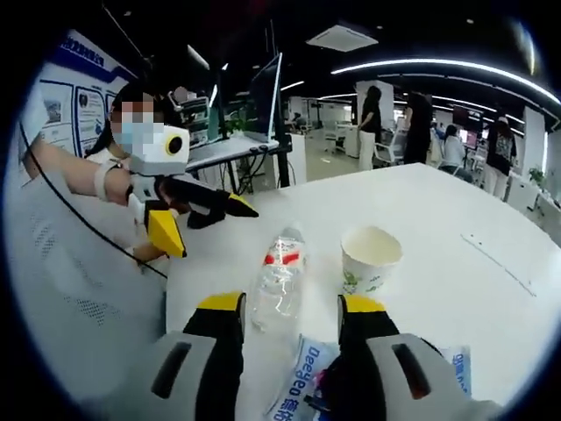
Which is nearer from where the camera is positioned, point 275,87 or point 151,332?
point 151,332

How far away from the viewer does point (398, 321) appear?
17.2 cm

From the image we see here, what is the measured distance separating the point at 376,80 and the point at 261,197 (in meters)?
5.600

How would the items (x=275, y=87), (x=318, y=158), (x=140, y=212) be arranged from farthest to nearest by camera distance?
(x=318, y=158), (x=275, y=87), (x=140, y=212)

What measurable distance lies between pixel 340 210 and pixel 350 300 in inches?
13.39

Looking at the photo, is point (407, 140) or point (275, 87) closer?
point (275, 87)

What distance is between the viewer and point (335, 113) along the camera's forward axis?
15.658 ft

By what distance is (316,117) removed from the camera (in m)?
4.951

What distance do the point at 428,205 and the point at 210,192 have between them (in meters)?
0.534

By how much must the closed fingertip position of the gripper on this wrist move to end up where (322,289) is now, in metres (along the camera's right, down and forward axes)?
(0.035, 0.048, 0.109)

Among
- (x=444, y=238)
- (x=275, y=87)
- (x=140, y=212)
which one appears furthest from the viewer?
(x=275, y=87)

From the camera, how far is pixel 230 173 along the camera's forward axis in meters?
1.405

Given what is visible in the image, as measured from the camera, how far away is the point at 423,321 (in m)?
0.160

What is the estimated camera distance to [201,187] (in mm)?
228

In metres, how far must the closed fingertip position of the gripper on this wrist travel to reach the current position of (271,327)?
0.105

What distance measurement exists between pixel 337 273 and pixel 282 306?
0.118 m

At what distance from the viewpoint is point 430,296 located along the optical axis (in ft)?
0.624

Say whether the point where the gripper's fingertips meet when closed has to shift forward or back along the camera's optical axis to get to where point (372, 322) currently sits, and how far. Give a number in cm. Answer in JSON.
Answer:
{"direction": "back", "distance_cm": 5.6}

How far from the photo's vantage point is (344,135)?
3.987m

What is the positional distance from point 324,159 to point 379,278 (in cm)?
399.5

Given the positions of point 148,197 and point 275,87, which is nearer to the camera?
point 148,197

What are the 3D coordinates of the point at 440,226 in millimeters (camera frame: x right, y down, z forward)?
(357, 29, 328)

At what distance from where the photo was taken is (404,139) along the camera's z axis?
2.279m

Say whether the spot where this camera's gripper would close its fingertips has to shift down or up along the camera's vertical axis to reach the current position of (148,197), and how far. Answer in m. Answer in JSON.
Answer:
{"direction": "up", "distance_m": 0.072}

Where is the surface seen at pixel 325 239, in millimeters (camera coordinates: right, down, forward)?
(68, 45, 335)

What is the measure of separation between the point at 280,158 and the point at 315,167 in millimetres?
2890

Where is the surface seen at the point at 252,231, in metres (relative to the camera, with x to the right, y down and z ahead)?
(-0.072, 0.034, 0.371)
